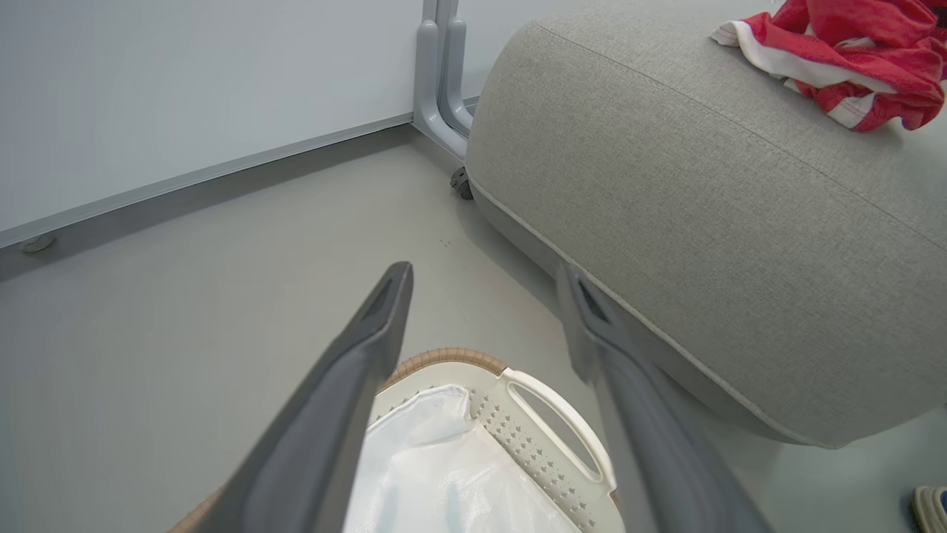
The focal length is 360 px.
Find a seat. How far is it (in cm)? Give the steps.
Pixel: (703, 184)
Edge pixels: (665, 338), (793, 94)
Apparent span = sqrt((793 - 665)^2 + (338 - 94)^2) = 276 px
True span: about 26.0 cm
Distance = focal length * true span / apparent span = 360 * 26.0 / 276 = 33.9 cm
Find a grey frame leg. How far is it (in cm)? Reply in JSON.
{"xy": [426, 83], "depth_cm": 65.2}
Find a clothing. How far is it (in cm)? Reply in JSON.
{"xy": [850, 44], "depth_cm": 26.7}
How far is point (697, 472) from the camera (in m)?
0.055
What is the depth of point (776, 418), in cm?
35.3
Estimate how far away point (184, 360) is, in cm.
39.5
